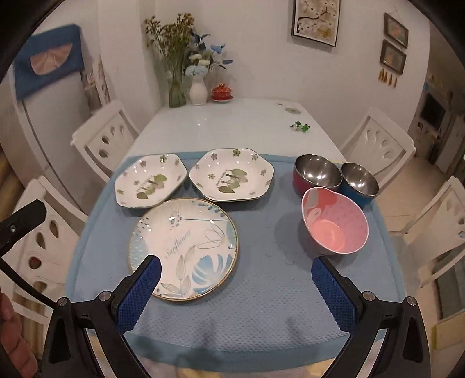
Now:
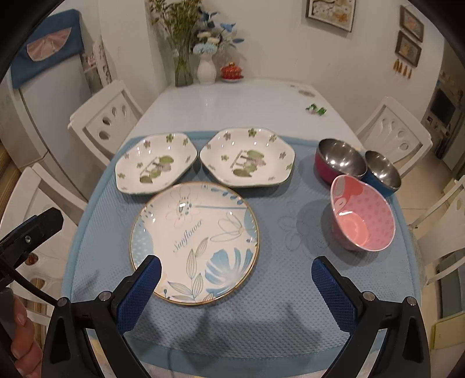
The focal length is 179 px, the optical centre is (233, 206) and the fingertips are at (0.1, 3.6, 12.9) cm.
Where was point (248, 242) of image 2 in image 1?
[229, 248]
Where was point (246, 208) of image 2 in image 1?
[228, 220]
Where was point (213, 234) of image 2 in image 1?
[200, 243]
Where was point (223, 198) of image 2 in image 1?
[209, 211]
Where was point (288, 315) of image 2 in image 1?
[267, 313]
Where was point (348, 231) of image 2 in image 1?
[324, 238]
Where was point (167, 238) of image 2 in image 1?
[160, 246]
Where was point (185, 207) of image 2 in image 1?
[176, 219]
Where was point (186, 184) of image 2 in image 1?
[177, 199]
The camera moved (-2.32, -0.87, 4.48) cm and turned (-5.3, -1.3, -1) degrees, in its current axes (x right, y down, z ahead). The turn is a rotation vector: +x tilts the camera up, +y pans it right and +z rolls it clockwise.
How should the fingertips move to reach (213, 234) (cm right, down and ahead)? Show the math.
Same point in image 1: (200, 243)
Lens distortion: too large to triangulate
Depth by eye ≈ 27.8 cm
Right of the camera ≈ -3.2 cm
Down from the camera ≈ 4.5 cm
Offset = (right, down, depth) - fingertips = (-3.2, 4.5, 27.8) - (0.1, 3.6, 12.9) = (-3.3, 0.9, 14.9) cm
If I closed now, would that point be between the fingertips? no
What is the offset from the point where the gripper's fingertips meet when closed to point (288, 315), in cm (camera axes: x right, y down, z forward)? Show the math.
Same point in image 1: (267, 313)
Lens distortion: too large to triangulate
Depth by eye ≈ 21.5 cm
Right of the camera ≈ 7.9 cm
Down from the camera ≈ 15.7 cm
Offset = (right, down, depth) - fingertips = (7.9, 15.7, 21.5) - (0.1, 3.6, 12.9) = (7.8, 12.1, 8.6) cm
If I closed now, would that point be between the fingertips? no
